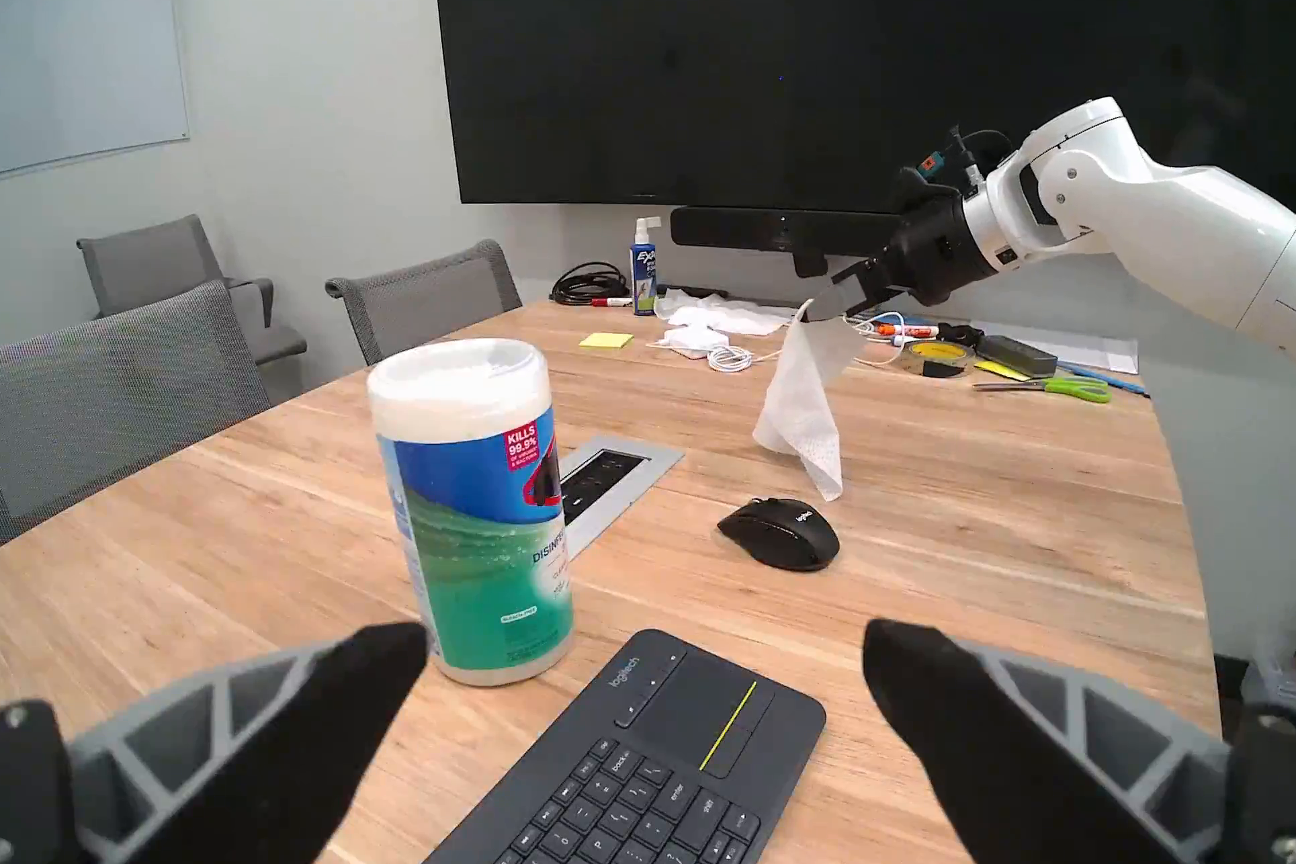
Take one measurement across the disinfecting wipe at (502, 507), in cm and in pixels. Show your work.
Physical span ≈ 9.9 cm
Opposite edges: (397, 526), (560, 497)
Apparent span = √((560 - 397)² + (526 - 497)²) = 166 px
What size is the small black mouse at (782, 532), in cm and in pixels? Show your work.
Physical span ≈ 8.3 cm
Opposite edges: (746, 504), (826, 565)
Apparent span = √((826 - 746)² + (565 - 504)²) = 101 px
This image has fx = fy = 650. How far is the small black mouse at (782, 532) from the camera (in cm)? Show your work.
Depth = focal length · physical span / apparent span = 650 · 8.3 / 101 = 53.4 cm
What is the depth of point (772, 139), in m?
1.152
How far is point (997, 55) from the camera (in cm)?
93.0
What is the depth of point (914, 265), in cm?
53.7
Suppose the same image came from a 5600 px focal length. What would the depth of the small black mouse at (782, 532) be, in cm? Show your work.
Depth = focal length · physical span / apparent span = 5600 · 8.3 / 101 = 460.2 cm
